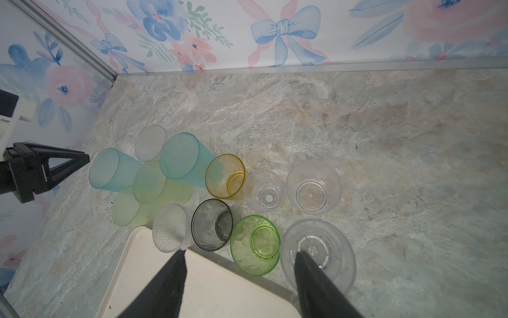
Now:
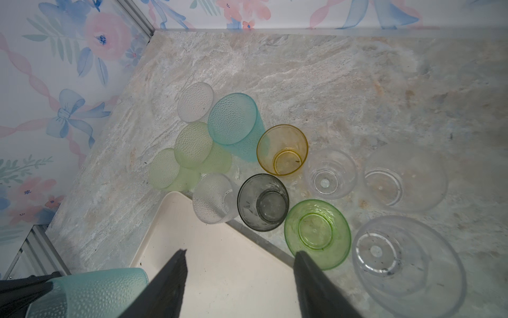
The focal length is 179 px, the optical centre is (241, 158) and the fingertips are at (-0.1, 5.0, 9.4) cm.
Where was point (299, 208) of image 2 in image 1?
[242, 225]
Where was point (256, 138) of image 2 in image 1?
[203, 168]
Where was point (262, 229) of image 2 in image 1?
[214, 248]
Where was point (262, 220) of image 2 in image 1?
[220, 240]
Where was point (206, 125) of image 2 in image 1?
[159, 163]
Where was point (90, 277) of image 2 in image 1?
out of view
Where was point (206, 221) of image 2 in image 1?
[165, 250]
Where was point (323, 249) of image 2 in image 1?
[273, 257]
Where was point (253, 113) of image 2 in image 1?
[196, 149]
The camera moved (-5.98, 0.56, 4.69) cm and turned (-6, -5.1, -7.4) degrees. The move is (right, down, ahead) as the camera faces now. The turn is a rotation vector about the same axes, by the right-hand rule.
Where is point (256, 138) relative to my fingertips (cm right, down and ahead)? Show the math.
Same point in image 1: (203, 168)
Lens distortion: small
With the camera's turn undone = (203, 168) rotated by (6, 5.1, 7.4) degrees = (220, 145)
Parallax in x = 220 − 256 = -36 px
Pixels from centre = 220 − 241 = -21 px
Depth = (focal length × move right − pixels from centre × move ahead) / parallax = (179 × (-5.98) − (-21) × 4.69) / (-36) = (-1070.42 − (-98.49)) / (-36) = -971.93 / (-36) = 27.0 cm
Right of the camera = (x − centre x) × depth / focal length = (256 − 241) × 27.0 / 179 = 2.3 cm
Down from the camera = (y − centre y) × depth / focal length = (138 − 158) × 27.0 / 179 = -3.0 cm
From the fingertips = (right, down, depth) − fingertips = (2.3, -3.0, 27.0) − (-0.1, 5.0, 9.4) = (2.4, -8.0, 17.6) cm
Between the fingers? no
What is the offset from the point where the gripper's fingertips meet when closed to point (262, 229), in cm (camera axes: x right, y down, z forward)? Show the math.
Same point in image 1: (214, 248)
Lens distortion: small
With the camera's turn undone = (214, 248) rotated by (6, 5.1, 7.4) degrees = (221, 222)
Parallax in x = 221 − 262 = -41 px
Pixels from centre = 221 − 241 = -20 px
Depth = (focal length × move right − pixels from centre × move ahead) / parallax = (179 × (-5.98) − (-20) × 4.69) / (-41) = (-1070.42 − (-93.8)) / (-41) = -976.62 / (-41) = 23.8 cm
Right of the camera ≈ 2.8 cm
Down from the camera ≈ 8.8 cm
From the fingertips = (right, down, depth) − fingertips = (2.8, 8.8, 23.8) − (-0.1, 5.0, 9.4) = (2.9, 3.8, 14.4) cm
Between the fingers? no
